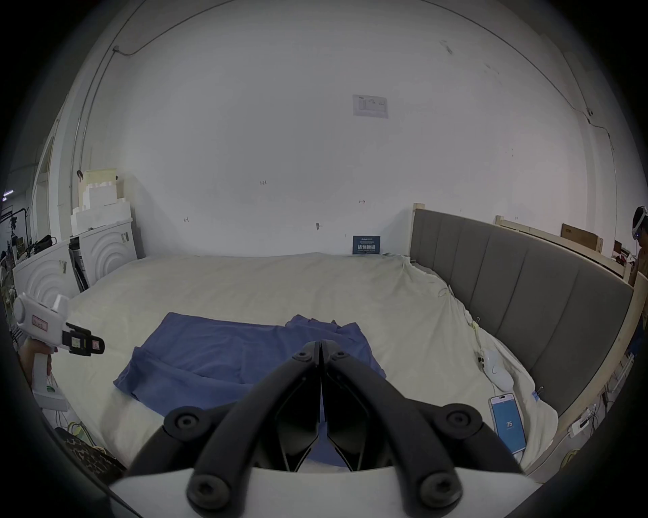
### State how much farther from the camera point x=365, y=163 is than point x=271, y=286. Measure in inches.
around 11.6 in

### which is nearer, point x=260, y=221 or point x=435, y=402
point x=435, y=402

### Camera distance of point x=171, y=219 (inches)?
around 45.7 in

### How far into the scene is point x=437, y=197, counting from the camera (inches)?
around 43.4 in

